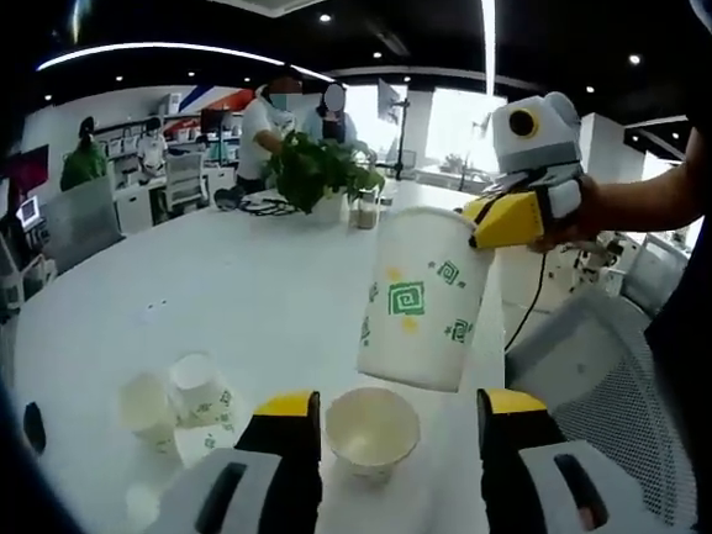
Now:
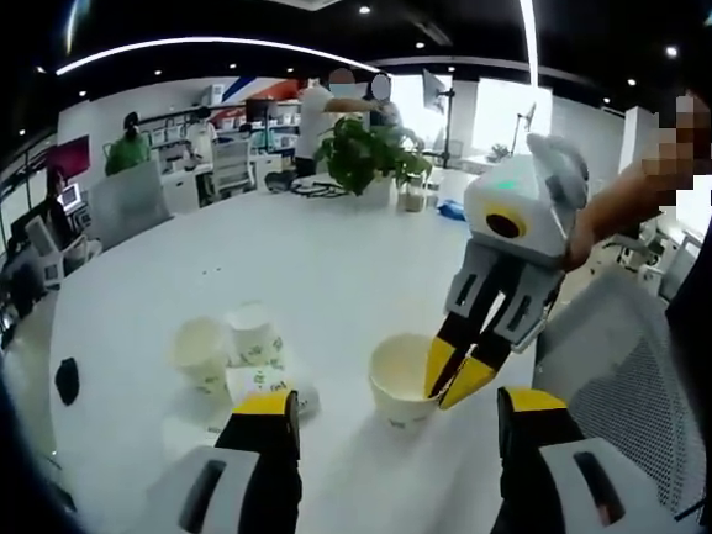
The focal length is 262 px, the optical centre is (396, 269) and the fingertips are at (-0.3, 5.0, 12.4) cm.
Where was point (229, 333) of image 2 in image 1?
[175, 391]
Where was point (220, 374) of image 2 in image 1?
[170, 437]
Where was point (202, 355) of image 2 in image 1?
[151, 419]
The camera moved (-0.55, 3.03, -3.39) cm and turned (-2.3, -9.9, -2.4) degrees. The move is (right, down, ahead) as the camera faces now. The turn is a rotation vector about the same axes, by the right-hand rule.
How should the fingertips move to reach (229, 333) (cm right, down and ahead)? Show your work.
In image 1: (175, 391)
Lens distortion: too large to triangulate
Estimated depth ≈ 22.7 cm
Right of the camera ≈ -17.4 cm
Down from the camera ≈ 6.7 cm
From the fingertips = (right, down, depth) - fingertips = (-17.4, 6.7, 22.7) - (-0.3, 5.0, 12.4) = (-17.1, 1.7, 10.3) cm
Between the fingers? no
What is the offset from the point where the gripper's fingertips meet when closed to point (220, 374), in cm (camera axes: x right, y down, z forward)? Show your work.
In image 1: (170, 437)
Lens distortion: too large to triangulate
Estimated depth ≈ 20.0 cm
Right of the camera ≈ -17.5 cm
Down from the camera ≈ 10.4 cm
From the fingertips = (right, down, depth) - fingertips = (-17.5, 10.4, 20.0) - (-0.3, 5.0, 12.4) = (-17.2, 5.4, 7.6) cm
Between the fingers? no
